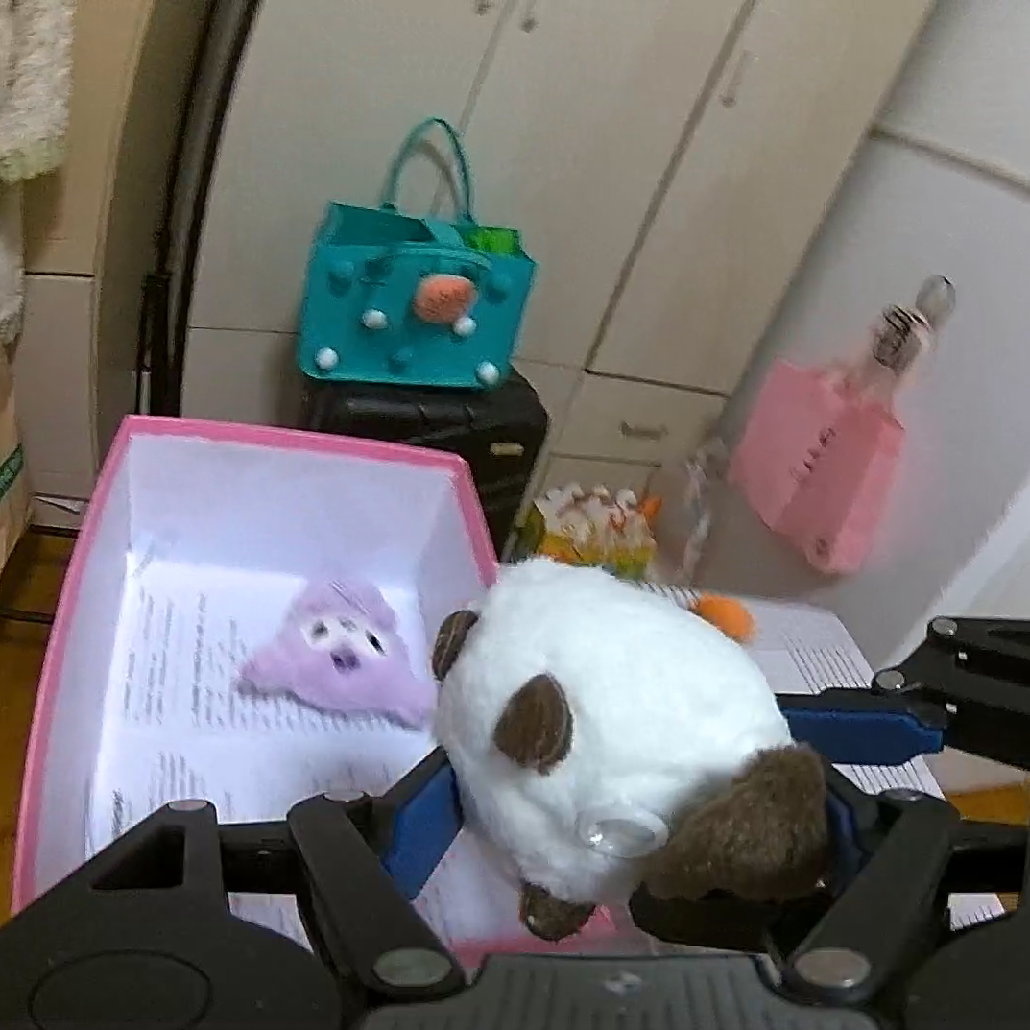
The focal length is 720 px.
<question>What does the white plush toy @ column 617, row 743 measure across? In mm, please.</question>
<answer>63 millimeters</answer>
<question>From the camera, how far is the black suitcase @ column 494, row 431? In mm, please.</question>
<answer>999 millimeters</answer>
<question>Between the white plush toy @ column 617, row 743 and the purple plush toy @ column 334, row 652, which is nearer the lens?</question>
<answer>the white plush toy</answer>
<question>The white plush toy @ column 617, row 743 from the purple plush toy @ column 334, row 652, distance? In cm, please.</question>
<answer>28.4 centimeters</answer>
